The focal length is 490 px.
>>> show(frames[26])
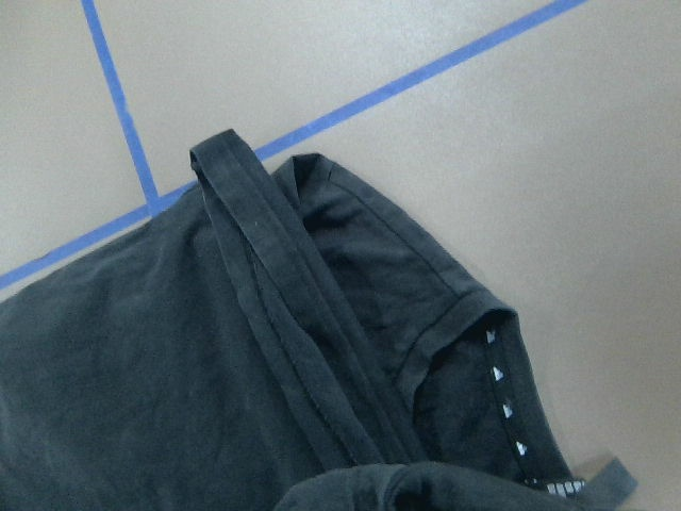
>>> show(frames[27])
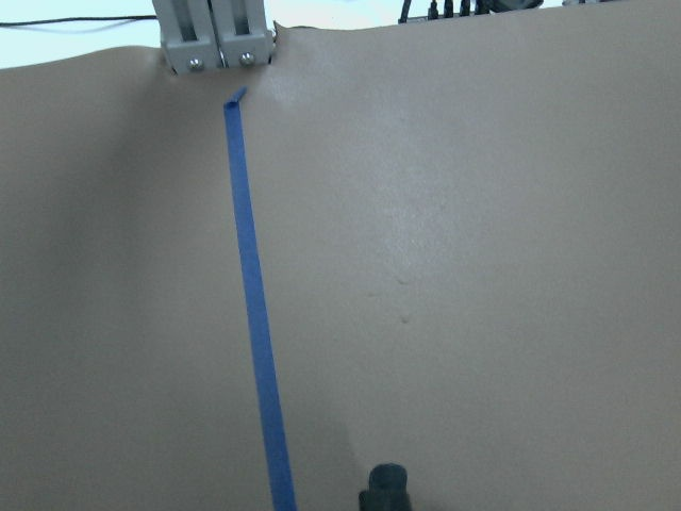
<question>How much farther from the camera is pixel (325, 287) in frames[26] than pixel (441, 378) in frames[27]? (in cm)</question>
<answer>5.1</answer>
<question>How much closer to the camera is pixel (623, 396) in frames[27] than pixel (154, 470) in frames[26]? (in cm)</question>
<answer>5.2</answer>
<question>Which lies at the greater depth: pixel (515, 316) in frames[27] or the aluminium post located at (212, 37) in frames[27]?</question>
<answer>aluminium post located at (212, 37) in frames[27]</answer>
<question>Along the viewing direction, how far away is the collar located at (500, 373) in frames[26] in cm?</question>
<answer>27.6</answer>
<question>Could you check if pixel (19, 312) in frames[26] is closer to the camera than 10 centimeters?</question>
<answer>No</answer>
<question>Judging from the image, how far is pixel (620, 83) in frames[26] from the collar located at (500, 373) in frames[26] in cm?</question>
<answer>19.3</answer>
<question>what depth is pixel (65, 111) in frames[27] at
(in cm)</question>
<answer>30.5</answer>
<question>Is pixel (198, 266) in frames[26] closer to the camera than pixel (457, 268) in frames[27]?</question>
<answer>No</answer>
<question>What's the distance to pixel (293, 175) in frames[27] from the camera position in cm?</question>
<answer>29.1</answer>
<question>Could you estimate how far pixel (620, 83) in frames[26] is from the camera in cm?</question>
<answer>30.3</answer>
